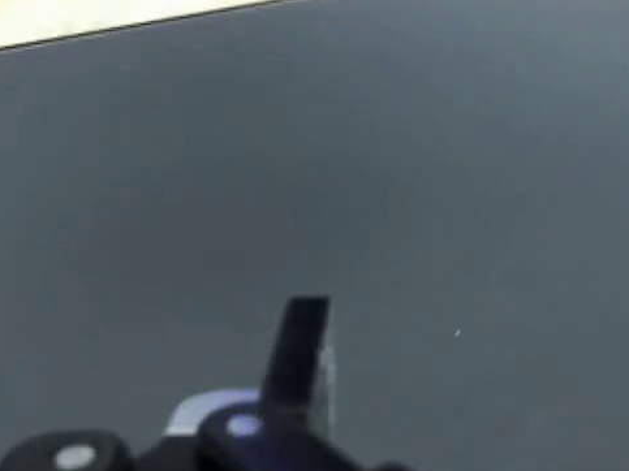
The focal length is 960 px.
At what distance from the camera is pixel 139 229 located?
1.750 feet

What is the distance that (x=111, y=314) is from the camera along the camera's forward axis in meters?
0.54

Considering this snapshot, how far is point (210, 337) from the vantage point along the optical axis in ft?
1.82

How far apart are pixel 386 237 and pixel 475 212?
55 mm

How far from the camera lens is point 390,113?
0.53 m

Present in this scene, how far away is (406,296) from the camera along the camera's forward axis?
0.56 m

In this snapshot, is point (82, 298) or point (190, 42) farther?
point (82, 298)

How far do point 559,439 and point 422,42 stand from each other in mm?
272

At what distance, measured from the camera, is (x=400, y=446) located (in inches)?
23.24

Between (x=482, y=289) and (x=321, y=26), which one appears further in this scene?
(x=482, y=289)

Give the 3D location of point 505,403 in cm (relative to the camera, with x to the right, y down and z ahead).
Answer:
(12.1, 10.6, 59.4)

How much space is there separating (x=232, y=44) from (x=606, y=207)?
0.24 m

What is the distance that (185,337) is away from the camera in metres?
0.55

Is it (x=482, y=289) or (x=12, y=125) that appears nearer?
(x=12, y=125)

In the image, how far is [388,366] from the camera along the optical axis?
57.5 cm

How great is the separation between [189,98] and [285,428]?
41.6 centimetres

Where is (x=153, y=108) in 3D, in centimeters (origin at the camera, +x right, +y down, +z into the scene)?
(-8.4, -6.7, 51.6)

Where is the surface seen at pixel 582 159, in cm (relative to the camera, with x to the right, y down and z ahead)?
(16.0, -4.5, 55.4)

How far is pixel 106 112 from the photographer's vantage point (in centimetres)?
51.4

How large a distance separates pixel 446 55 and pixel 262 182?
0.408 feet

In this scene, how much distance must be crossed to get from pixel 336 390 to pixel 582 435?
0.551 feet
